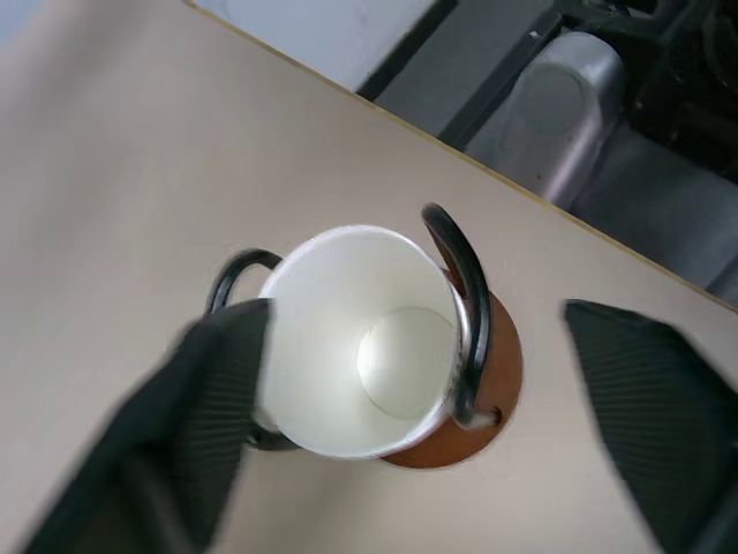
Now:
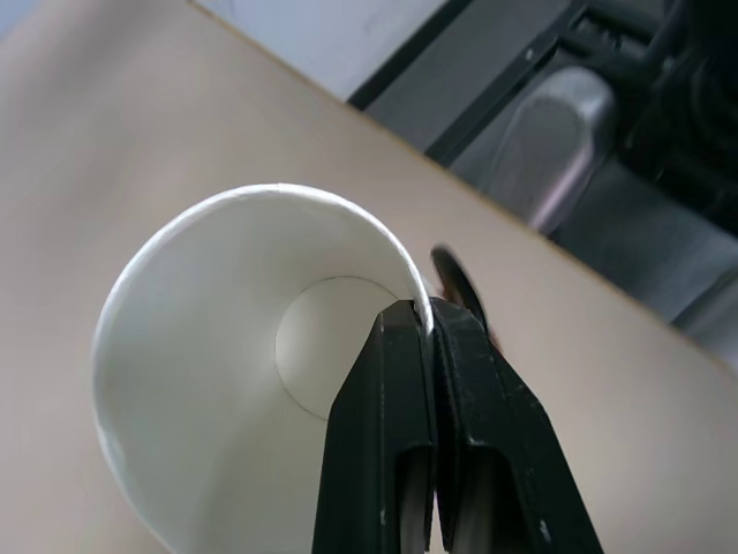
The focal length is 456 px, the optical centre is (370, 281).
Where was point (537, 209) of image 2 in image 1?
[548, 184]
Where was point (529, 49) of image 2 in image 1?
[533, 30]
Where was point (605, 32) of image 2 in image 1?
[611, 5]
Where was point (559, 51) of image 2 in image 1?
[565, 29]
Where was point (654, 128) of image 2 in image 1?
[665, 85]
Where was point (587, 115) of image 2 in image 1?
[592, 79]
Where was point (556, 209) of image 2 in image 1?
[567, 182]
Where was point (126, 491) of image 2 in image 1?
moved
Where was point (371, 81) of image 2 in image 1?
[374, 76]
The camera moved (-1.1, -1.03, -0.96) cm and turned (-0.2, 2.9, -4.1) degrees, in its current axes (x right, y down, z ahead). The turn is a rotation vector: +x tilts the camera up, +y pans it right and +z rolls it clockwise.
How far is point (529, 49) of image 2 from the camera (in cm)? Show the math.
In image 1: (533, 30)
Lens distortion: small
Without the rotation = (533, 30) rotated by (0.2, -2.9, 4.1) degrees = (525, 44)
Disparity in y = 44 - 49 = -5 px, too small to triangulate
Estimated depth ≈ 91.9 cm
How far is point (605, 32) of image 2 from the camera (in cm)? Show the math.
In image 1: (611, 5)
Lens distortion: small
Without the rotation = (611, 5) rotated by (0.2, -2.9, 4.1) degrees = (601, 27)
Disparity in y = 27 - 32 = -5 px, too small to triangulate
Estimated depth ≈ 90.8 cm
